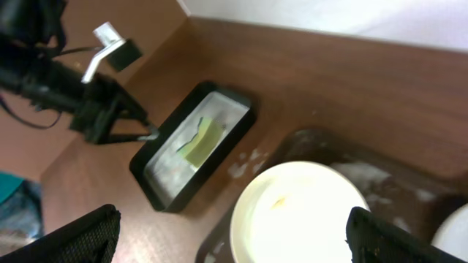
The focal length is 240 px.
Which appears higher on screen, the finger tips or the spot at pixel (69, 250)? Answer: The finger tips.
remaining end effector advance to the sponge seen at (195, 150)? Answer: Roughly 0.319 m.
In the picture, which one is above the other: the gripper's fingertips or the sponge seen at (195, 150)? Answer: The sponge seen at (195, 150).
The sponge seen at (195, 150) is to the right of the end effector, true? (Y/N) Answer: N.
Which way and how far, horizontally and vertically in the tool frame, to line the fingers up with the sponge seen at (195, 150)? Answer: Left 0.070 m, down 0.149 m.
